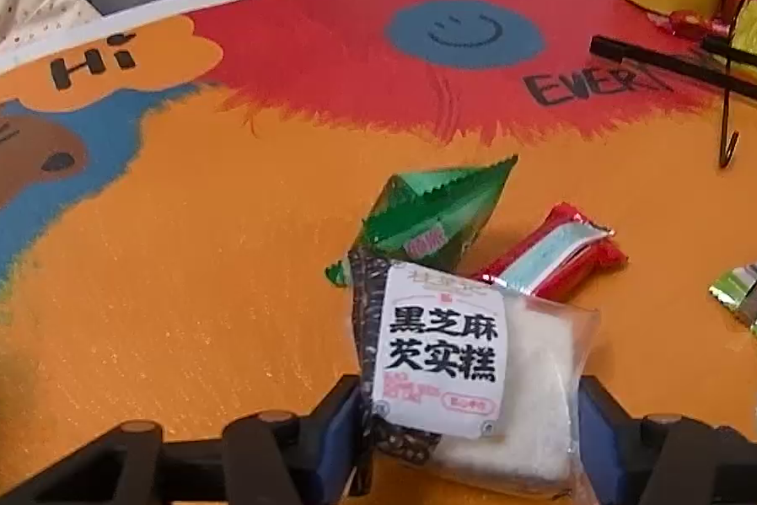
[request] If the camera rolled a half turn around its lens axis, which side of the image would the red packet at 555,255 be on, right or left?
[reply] left
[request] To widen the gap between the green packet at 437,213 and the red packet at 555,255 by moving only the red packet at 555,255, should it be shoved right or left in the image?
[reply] right
